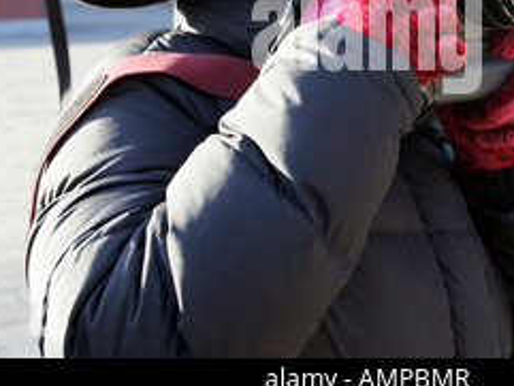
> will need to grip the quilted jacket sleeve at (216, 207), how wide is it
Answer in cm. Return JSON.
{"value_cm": 21}
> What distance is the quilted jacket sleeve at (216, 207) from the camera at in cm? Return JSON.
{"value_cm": 97}
